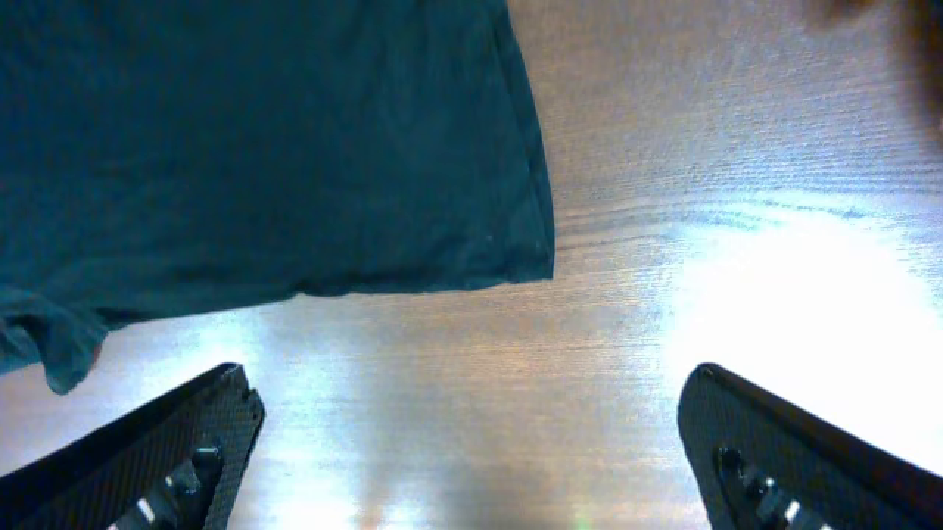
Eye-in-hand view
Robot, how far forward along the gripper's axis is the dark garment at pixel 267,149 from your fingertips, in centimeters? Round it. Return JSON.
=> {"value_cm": 23}
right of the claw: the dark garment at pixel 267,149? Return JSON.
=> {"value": false}
